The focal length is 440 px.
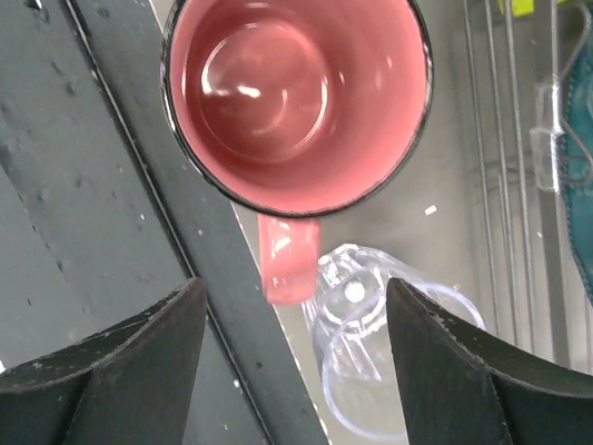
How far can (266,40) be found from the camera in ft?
0.762

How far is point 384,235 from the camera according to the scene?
0.282m

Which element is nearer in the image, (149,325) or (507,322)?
(149,325)

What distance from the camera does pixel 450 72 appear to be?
10.36 inches

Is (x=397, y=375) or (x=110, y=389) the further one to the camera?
(x=397, y=375)

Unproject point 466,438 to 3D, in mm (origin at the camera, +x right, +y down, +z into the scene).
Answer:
(31, 39, 77)

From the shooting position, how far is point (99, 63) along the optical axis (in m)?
0.234

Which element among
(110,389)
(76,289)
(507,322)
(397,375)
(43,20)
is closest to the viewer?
(110,389)

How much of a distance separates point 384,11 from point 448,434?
124 mm

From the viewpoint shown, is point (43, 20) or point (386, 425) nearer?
point (43, 20)

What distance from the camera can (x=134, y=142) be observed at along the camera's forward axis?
248 mm

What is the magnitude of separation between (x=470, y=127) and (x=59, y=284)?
26.3 centimetres

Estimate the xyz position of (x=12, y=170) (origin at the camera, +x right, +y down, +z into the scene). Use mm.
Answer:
(-147, -27, 227)

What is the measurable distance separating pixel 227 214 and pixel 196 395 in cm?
12.1

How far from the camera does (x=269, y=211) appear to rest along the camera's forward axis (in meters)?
0.143

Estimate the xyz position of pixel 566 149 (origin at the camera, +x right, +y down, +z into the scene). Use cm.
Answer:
(16.7, -4.5, 26.4)

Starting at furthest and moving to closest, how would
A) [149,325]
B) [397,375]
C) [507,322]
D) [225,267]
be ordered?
[507,322], [225,267], [397,375], [149,325]

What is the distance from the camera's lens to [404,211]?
0.921 feet

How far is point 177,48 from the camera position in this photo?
12.7 centimetres

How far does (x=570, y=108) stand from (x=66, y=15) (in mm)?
288

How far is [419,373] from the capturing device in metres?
0.107

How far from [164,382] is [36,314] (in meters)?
0.186

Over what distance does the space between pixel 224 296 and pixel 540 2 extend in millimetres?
225
